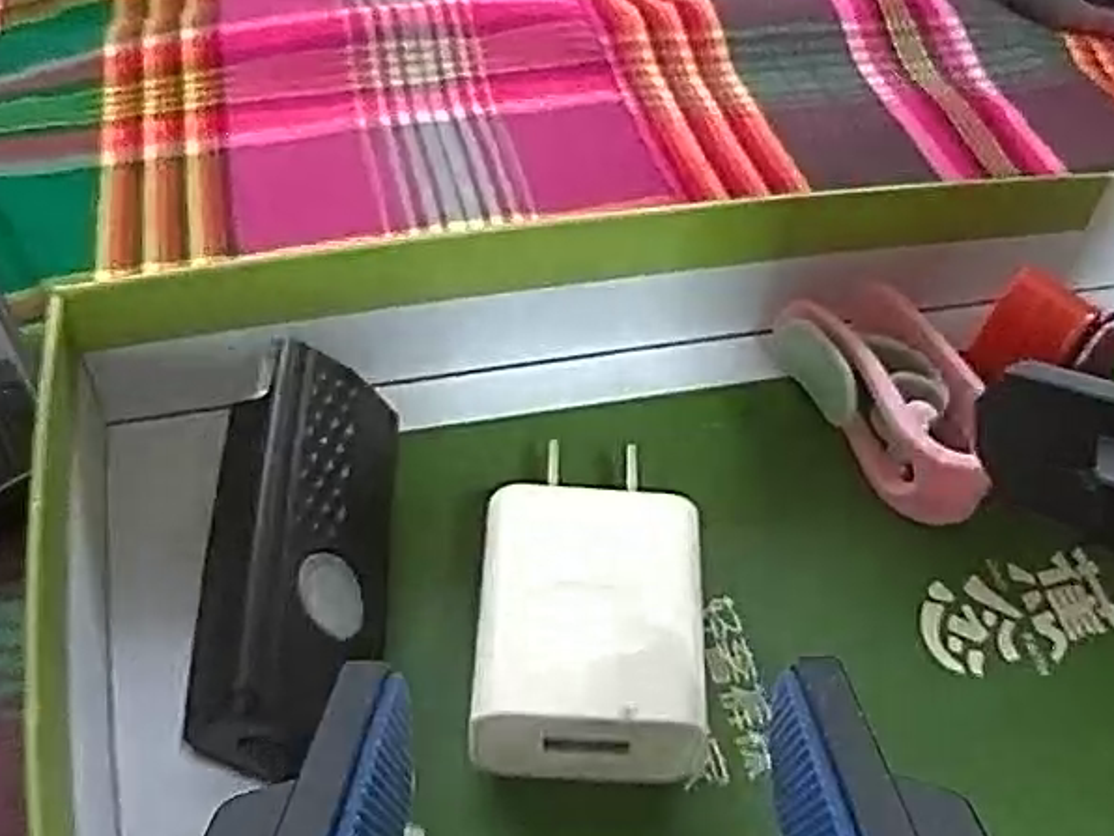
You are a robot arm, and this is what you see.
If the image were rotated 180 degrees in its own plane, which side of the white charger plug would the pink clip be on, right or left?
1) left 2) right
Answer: 1
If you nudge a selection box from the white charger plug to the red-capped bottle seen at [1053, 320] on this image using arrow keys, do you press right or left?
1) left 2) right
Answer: 2
